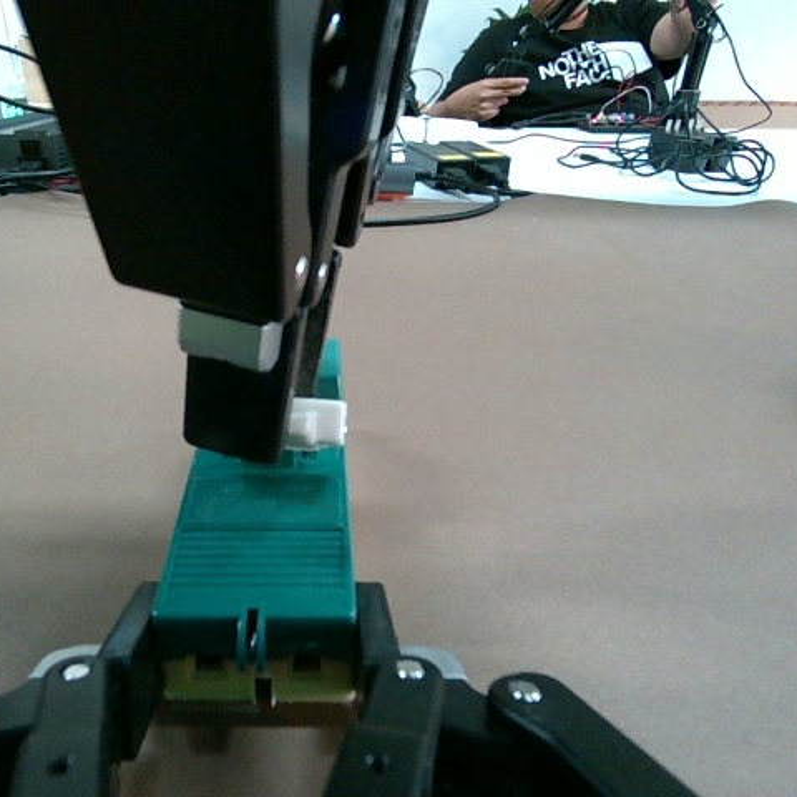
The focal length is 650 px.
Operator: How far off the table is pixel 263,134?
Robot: about 122 mm
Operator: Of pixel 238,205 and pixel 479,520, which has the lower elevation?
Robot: pixel 479,520
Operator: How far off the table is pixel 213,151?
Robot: about 119 mm
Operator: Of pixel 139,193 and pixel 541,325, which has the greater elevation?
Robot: pixel 139,193
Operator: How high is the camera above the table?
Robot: about 133 mm
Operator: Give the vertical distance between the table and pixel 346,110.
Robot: about 122 mm
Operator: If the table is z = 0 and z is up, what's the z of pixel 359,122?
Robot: about 120 mm
